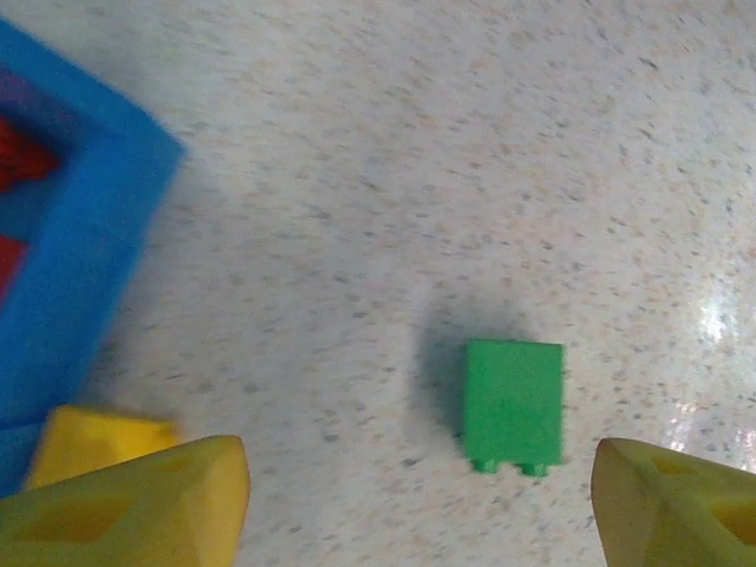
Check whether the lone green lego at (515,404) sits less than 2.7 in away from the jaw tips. no
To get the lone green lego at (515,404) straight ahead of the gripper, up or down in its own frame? down
